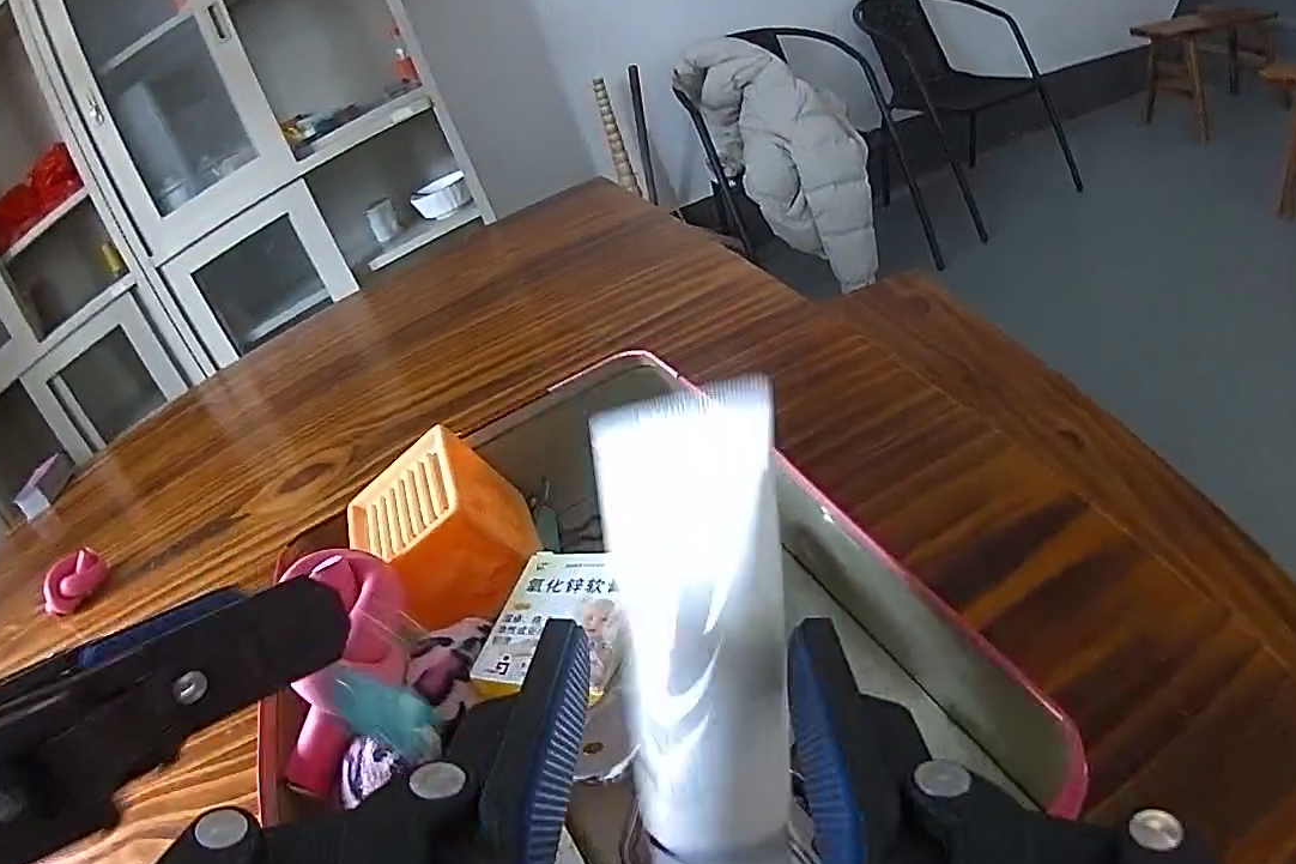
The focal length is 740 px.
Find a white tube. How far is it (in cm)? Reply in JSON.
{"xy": [700, 592], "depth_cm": 10.9}
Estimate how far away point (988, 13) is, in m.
2.130
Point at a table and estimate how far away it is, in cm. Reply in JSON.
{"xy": [1119, 592], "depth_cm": 19.7}
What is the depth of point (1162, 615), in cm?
18.4
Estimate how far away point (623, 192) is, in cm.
74.4
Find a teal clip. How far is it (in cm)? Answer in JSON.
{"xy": [382, 702], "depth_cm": 17.6}
